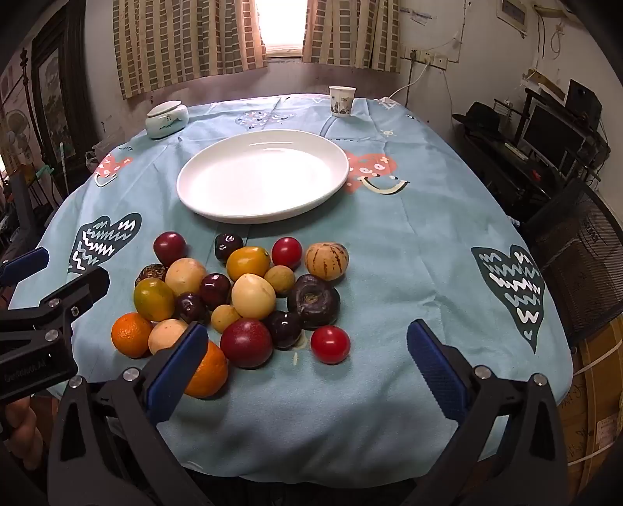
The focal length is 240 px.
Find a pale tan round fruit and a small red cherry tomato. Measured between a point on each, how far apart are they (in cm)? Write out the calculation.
Pale tan round fruit: at (254, 297), depth: about 18.7 cm
Small red cherry tomato: at (329, 343), depth: about 16.9 cm
Offset across the image: about 6.7 cm
Depth offset = 18.7 - 16.9 = 1.8 cm
Distance = sqrt(offset across the image^2 + depth offset^2) = sqrt(6.7^2 + 1.8^2) = 6.9 cm
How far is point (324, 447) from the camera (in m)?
0.128
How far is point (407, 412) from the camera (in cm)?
14.1
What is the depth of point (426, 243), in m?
0.262
